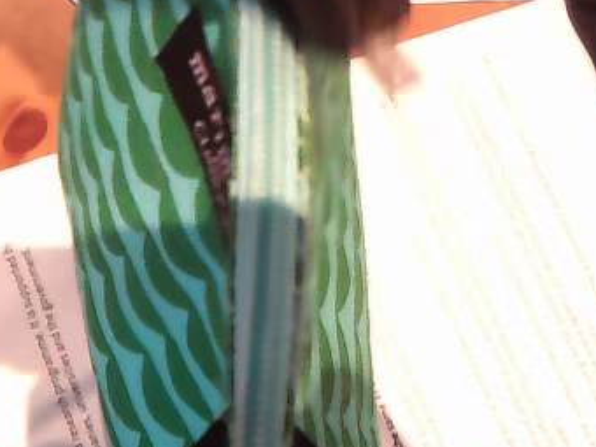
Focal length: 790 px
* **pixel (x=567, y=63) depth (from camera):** 12 inches
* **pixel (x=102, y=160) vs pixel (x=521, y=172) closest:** Pixel (x=102, y=160)
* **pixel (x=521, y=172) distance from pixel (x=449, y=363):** 3 inches
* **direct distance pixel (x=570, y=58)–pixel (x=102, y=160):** 7 inches
